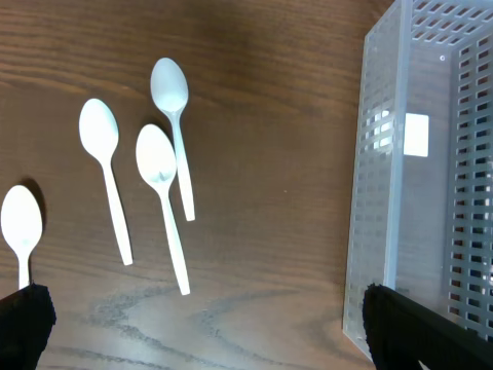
The white plastic spoon at (20, 211), left or right of the fingertips, and how much in centimetres? Leave out the unit. Positive means right.
-17.6
Along the gripper's pointing direction, how far is the fingertip plane from the white plastic spoon at (20, 211) in centimetres? Leave out the unit.
20.3
